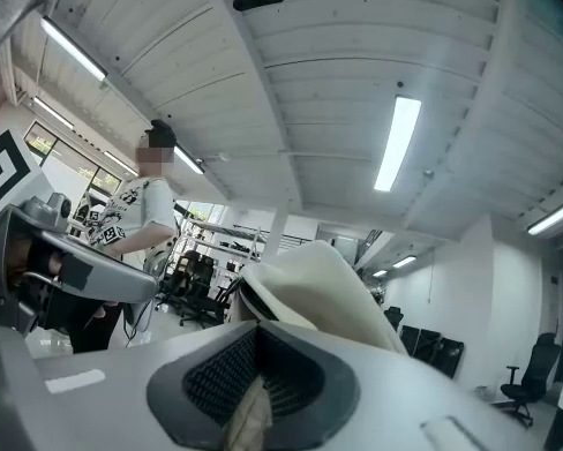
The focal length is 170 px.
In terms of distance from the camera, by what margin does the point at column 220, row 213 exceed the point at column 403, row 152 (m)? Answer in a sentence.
The depth offset of the point at column 220, row 213 relative to the point at column 403, row 152 is 3.03 m.
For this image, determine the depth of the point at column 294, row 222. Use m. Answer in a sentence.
The point at column 294, row 222 lies at roughly 5.16 m from the camera.
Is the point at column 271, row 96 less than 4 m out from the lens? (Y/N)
Y
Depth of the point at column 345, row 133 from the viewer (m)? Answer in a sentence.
The camera's distance to the point at column 345, row 133 comes out to 1.89 m.
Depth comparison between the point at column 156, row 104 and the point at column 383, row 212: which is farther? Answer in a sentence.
Given the point at column 156, row 104 and the point at column 383, row 212, the farther one from the lens is the point at column 383, row 212.
